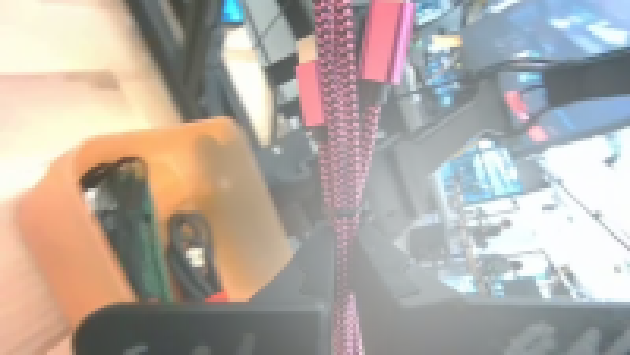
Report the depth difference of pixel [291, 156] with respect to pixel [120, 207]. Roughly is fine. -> 20 centimeters
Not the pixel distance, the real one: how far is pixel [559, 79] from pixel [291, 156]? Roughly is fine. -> 31 centimeters
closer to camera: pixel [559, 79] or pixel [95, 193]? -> Pixel [95, 193]
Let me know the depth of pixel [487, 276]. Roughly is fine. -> 439 centimeters
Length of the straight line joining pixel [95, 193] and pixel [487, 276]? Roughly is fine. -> 511 centimeters
